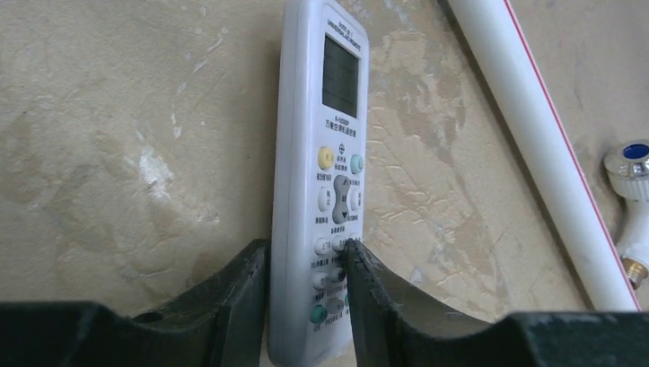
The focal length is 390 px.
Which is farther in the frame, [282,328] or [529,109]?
[529,109]

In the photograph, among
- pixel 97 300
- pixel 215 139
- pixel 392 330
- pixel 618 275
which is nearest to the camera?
pixel 392 330

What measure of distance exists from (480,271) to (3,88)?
8.99 inches

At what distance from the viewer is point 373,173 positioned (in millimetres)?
184

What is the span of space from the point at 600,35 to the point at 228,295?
343mm

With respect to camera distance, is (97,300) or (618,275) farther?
(618,275)

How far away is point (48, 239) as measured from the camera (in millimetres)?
117

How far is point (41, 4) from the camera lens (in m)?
0.116

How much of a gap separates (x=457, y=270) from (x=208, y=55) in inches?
6.48

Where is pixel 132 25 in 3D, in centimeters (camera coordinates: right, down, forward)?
(-6.5, -5.4, 13.0)

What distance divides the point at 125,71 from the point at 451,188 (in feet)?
0.535

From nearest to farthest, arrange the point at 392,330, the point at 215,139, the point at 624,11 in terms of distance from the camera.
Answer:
the point at 392,330, the point at 215,139, the point at 624,11

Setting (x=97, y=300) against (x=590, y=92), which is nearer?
(x=97, y=300)

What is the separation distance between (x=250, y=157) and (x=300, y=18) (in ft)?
0.178

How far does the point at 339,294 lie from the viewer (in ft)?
0.464

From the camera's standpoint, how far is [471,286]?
8.63 inches

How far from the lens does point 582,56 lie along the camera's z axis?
0.935 ft

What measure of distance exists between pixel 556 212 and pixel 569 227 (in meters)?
0.013

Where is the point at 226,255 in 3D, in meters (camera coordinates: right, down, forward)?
(-0.037, 0.027, 0.146)

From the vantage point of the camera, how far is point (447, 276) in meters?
0.209

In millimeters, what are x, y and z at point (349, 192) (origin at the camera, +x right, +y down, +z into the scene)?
(9, 3, 147)

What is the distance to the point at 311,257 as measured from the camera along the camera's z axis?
0.128 m

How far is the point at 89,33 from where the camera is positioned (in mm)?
123
